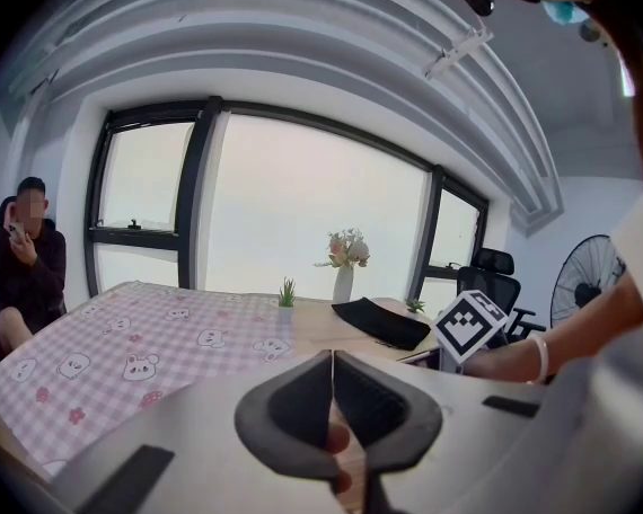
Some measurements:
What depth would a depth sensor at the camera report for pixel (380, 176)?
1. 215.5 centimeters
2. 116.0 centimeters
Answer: 2
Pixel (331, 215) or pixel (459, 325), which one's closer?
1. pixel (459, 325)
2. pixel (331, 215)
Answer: 1
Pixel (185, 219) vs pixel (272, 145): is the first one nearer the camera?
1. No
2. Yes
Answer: 2
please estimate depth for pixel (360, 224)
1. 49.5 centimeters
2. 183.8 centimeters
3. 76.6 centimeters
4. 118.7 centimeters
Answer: 4
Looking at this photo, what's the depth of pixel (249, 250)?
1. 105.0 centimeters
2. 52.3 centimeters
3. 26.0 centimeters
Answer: 1
